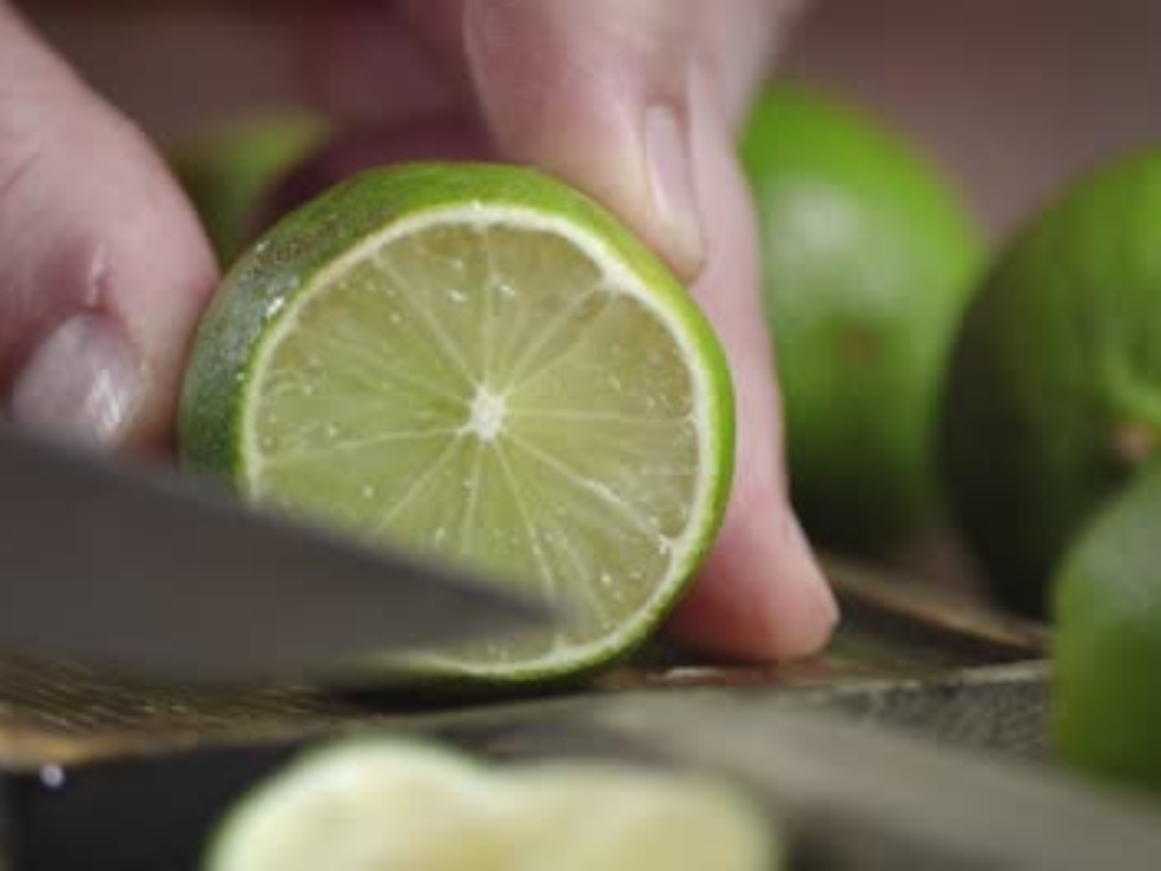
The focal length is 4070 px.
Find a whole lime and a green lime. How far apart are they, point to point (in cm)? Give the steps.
Whole lime: pixel (855, 311), depth ≈ 45.4 cm
Green lime: pixel (473, 397), depth ≈ 34.7 cm
Gap in the image plane ≈ 4.6 cm
Depth gap = 45.4 - 34.7 = 10.7 cm
Straight-line distance = √(gap in the image plane² + depth gap²) = √(4.6² + 10.7²) = 11.6 cm
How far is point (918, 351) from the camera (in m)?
0.460
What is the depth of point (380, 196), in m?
0.347
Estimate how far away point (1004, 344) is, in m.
0.407
